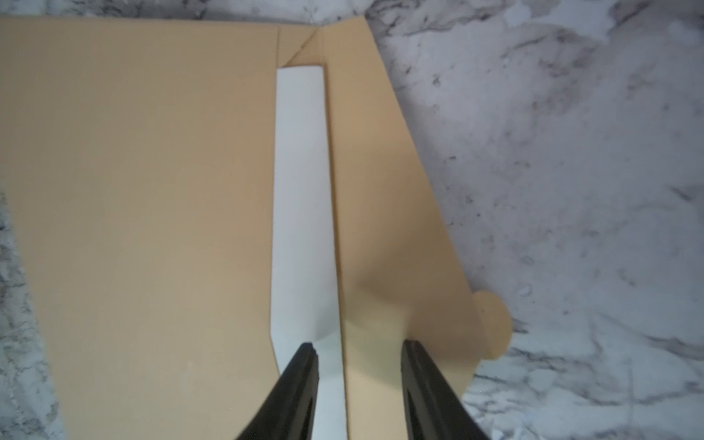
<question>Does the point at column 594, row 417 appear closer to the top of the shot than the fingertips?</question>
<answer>no</answer>
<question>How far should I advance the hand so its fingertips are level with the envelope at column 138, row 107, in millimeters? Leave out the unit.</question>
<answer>45</answer>
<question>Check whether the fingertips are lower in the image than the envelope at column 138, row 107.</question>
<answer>yes</answer>
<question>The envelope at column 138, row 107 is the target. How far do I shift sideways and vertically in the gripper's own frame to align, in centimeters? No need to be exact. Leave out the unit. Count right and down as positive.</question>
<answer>-9, -8</answer>
